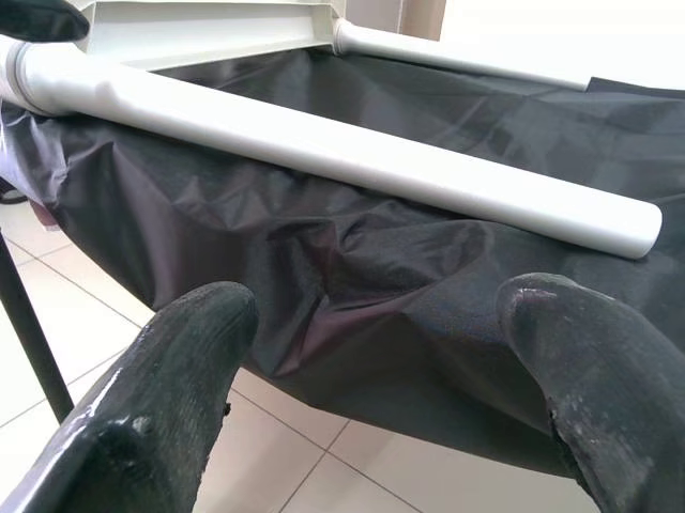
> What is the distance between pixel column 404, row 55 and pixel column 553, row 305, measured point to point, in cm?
42
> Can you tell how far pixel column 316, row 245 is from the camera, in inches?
8
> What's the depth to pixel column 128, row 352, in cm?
7
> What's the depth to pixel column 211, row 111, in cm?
23
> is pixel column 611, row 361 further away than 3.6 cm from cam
yes
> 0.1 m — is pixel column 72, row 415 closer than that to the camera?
yes
